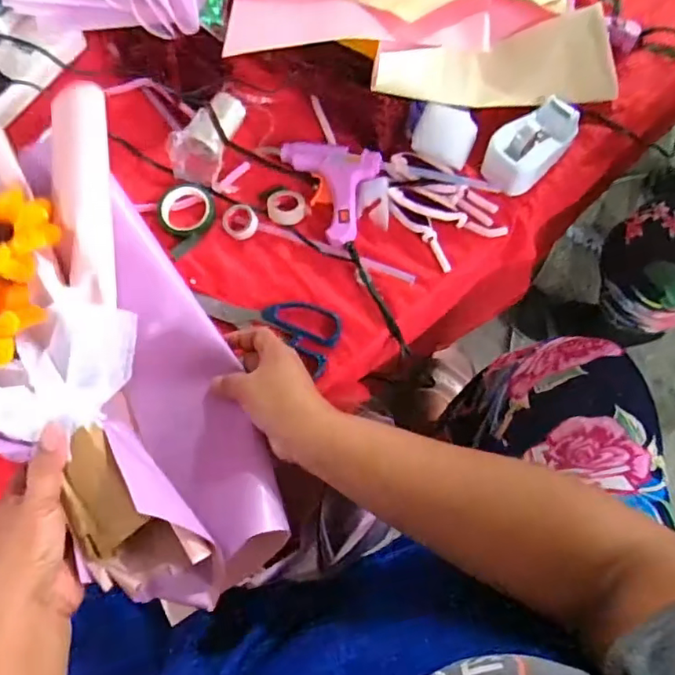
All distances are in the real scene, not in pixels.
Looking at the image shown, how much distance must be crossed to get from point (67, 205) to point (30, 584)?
0.929ft

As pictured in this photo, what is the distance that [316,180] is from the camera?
57.6 cm

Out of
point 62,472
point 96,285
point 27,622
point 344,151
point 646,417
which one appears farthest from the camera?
point 344,151

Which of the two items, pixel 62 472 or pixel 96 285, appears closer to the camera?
pixel 62 472

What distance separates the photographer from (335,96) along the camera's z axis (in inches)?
23.07

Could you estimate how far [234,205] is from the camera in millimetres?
566

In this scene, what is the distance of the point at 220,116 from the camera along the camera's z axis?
589mm

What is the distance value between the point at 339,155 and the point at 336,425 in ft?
0.974

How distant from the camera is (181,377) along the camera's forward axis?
1.592ft

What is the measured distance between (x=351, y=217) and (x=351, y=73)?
15.3 centimetres

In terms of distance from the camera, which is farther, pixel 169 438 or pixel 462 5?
pixel 462 5

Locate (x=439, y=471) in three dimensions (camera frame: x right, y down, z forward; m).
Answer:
(0.069, 0.091, 0.381)

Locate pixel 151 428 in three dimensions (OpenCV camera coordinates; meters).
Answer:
(-0.158, 0.078, 0.480)

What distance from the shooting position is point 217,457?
0.474 meters

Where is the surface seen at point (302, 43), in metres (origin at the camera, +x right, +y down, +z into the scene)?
(-0.035, -0.296, 0.566)

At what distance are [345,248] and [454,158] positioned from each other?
0.146 metres

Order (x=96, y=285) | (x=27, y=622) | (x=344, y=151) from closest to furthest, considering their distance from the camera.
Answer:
1. (x=27, y=622)
2. (x=96, y=285)
3. (x=344, y=151)

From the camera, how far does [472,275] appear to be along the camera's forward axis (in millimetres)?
588

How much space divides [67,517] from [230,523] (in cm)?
11.1

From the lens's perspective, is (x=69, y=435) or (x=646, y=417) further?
(x=646, y=417)

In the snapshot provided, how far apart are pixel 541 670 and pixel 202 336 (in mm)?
350

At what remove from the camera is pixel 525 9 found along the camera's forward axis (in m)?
0.560

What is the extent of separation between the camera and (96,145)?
0.476 meters
